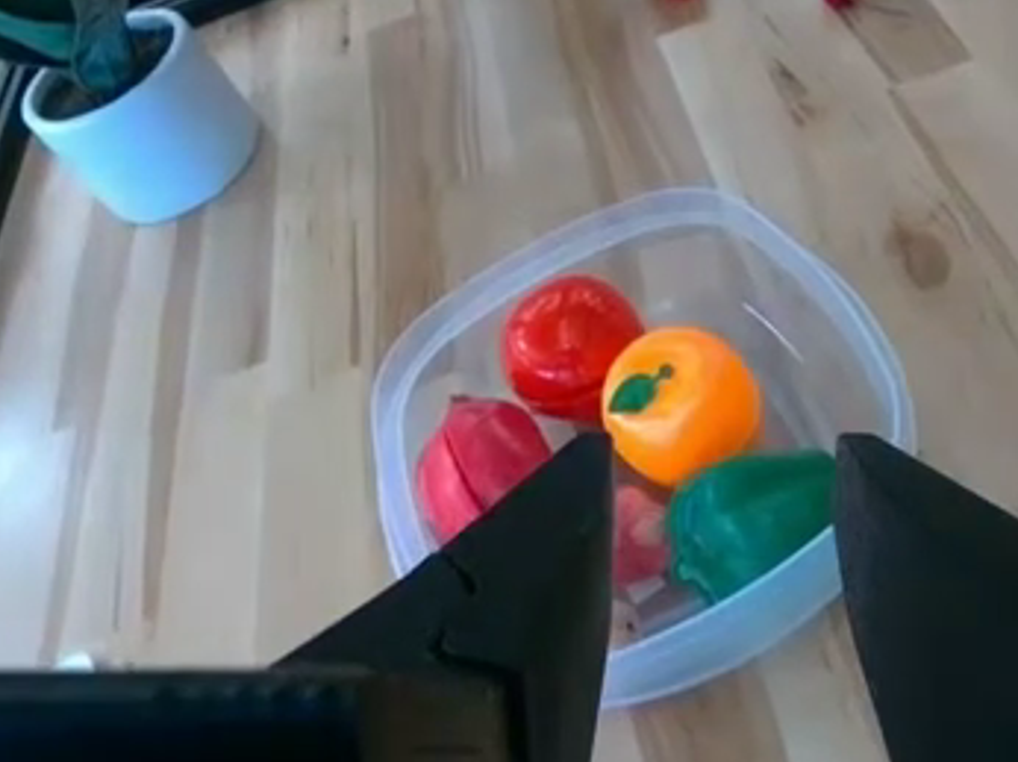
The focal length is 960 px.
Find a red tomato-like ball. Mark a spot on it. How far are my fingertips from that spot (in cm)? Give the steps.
Where the fingertips would meet: at (743, 485), depth ≈ 11.0 cm
Red tomato-like ball: at (569, 339), depth ≈ 32.7 cm
Forward = object depth − fingertip depth = 32.7 − 11.0 = 21.7 cm
Right of the fingertips ≈ -3.9 cm
Down from the fingertips ≈ -1.2 cm
Straight-line distance = √(forward² + right² + down²) = √(21.7² + (-3.9)² + (-1.2)²) = 22.1 cm
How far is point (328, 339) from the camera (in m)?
0.437
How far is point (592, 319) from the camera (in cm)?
33.1
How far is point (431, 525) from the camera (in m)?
0.316
